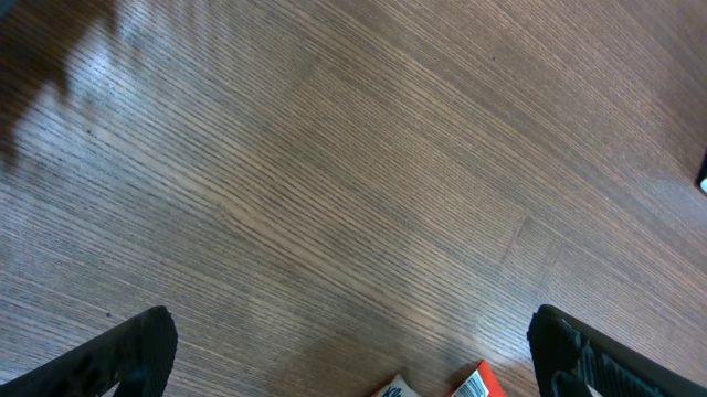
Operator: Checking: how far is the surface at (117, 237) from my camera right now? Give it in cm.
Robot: It's about 16.2cm away.
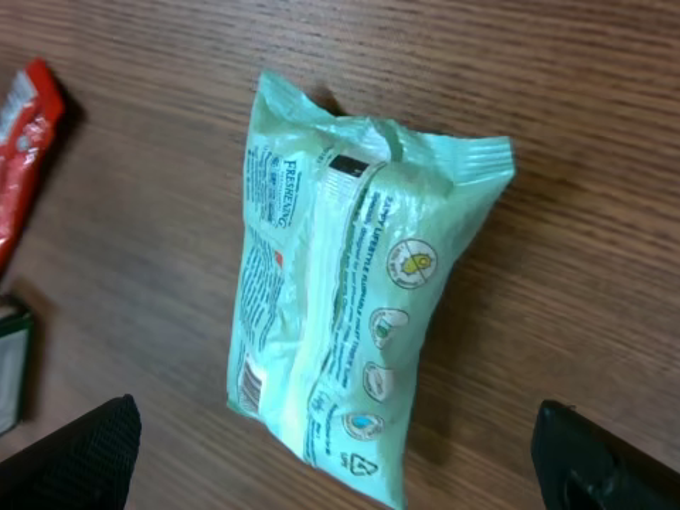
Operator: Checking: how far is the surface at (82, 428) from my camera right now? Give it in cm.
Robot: It's about 7.6cm away.
